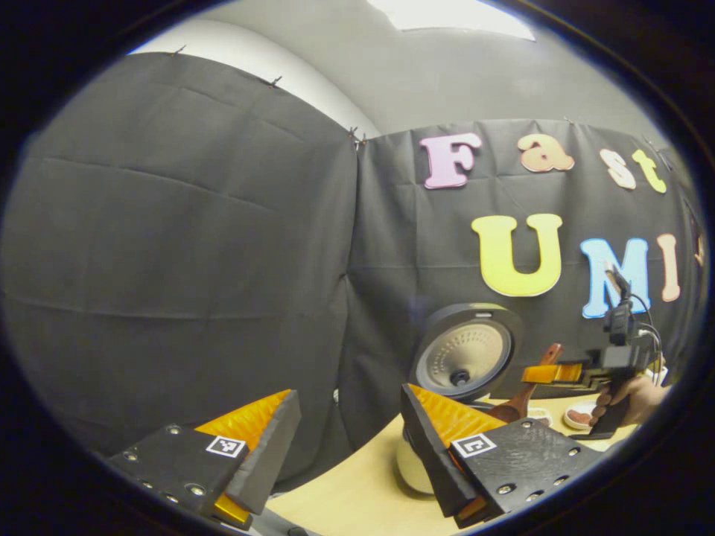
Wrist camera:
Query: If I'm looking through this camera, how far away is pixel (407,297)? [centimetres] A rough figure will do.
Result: About 90 cm
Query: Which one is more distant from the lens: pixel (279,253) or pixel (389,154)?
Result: Pixel (389,154)
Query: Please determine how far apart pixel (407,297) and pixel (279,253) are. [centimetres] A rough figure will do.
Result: About 51 cm
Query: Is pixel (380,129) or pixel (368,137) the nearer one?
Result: Pixel (368,137)
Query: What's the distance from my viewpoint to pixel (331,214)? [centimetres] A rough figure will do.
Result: About 102 cm
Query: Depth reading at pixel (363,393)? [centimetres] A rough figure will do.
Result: About 92 cm
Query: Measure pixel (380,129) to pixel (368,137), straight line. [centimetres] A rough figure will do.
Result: About 186 cm
